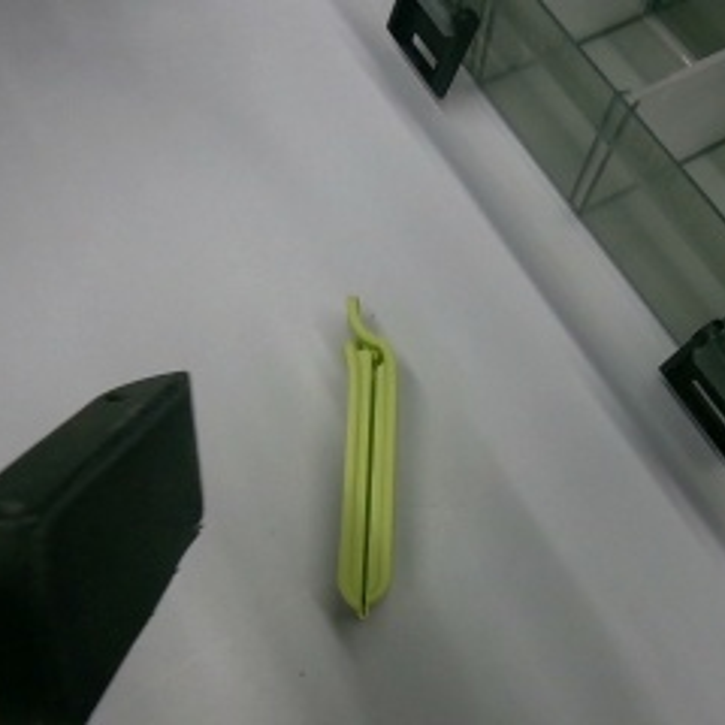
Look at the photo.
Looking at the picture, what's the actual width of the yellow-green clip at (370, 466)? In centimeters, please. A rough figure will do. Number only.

1

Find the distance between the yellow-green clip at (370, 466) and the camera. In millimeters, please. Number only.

135

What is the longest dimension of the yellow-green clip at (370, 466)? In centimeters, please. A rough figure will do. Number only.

6

